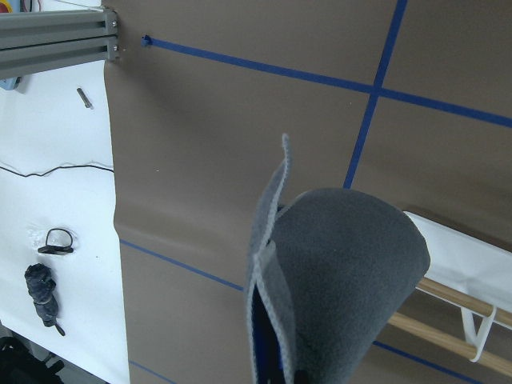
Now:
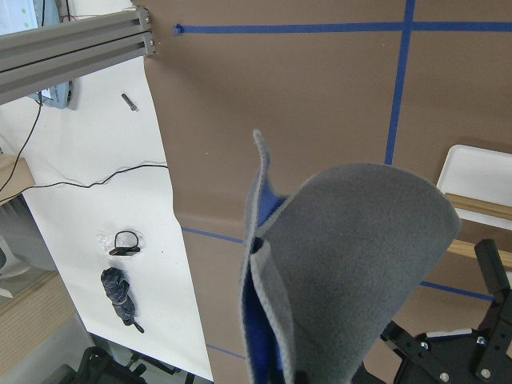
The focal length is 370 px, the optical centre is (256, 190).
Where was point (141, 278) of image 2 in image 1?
[69, 279]
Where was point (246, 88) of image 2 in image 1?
[209, 115]
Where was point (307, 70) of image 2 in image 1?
[273, 110]
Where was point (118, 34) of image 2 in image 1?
[78, 34]
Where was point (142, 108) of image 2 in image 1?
[97, 107]
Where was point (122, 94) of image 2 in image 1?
[78, 88]
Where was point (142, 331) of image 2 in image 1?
[63, 334]
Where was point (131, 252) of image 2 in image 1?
[63, 252]
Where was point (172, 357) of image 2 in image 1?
[92, 364]
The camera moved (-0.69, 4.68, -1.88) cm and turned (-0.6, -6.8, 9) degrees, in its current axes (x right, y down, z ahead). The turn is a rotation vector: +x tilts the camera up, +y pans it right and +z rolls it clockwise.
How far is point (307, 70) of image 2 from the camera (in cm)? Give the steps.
Match in image 1: (273, 110)
Lens distortion: small
With the camera's turn undone = (273, 110) rotated by (0.6, 6.8, -9) degrees = (304, 100)
Disparity in y = 100 - 70 = 30 px
Pixels from centre = 100 - 190 = -90 px
Depth = (focal length · move down - pixels from centre · move ahead) / disparity = (370 · 4.68 - (-90) · (-1.88)) / 30 = (1731.6 - 169.2) / 30 = 1562.4 / 30 = 52.1 cm
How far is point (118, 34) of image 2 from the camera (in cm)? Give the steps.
Match in image 1: (78, 34)
Lens distortion: small
With the camera's turn undone = (78, 34) rotated by (0.6, 6.8, -9) degrees = (108, 63)
Disparity in y = 63 - 34 = 29 px
Pixels from centre = 63 - 190 = -127 px
Depth = (focal length · move down - pixels from centre · move ahead) / disparity = (370 · 4.68 - (-127) · (-1.88)) / 29 = (1731.6 - 238.76) / 29 = 1492.84 / 29 = 51.5 cm
